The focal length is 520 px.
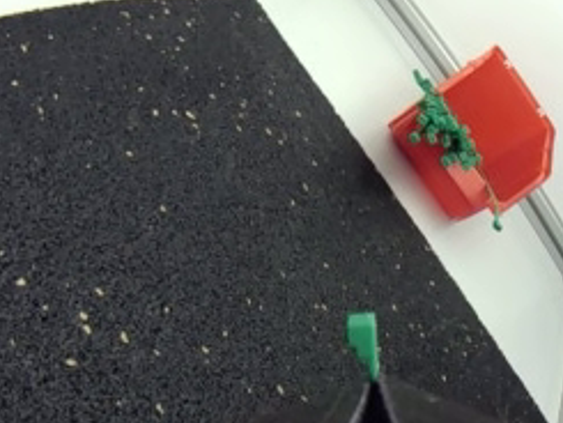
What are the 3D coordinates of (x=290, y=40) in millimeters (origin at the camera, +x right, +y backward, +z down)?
(5, -519, -176)

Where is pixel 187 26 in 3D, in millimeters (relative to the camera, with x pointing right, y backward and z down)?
(-79, -396, -147)

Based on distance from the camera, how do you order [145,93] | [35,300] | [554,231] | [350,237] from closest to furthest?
[35,300], [145,93], [350,237], [554,231]

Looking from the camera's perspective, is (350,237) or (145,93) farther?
(350,237)

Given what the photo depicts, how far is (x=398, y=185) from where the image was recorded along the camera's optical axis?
20.37 inches

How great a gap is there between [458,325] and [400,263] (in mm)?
84

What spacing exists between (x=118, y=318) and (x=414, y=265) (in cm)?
27.9

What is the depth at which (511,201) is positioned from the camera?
0.49 m

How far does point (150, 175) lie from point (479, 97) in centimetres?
50.2

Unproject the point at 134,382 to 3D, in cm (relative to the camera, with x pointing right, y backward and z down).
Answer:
(-7.3, -23.5, 8.0)

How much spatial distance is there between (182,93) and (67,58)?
87 mm

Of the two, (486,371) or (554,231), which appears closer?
(486,371)

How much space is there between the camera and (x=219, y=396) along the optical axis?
26.0 centimetres

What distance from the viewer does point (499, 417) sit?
1.369 ft

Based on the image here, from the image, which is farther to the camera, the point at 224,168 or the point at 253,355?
the point at 224,168

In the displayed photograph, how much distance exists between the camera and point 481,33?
73.6 centimetres

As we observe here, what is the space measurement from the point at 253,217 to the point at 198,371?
0.12 meters

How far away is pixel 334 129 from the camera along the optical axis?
1.524 feet

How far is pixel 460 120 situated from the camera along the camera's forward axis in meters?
0.68

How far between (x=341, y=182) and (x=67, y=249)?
9.71 inches

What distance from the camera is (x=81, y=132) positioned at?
0.933 ft

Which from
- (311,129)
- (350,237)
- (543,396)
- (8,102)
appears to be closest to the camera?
(8,102)

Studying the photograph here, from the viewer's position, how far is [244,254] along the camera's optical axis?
0.32 metres
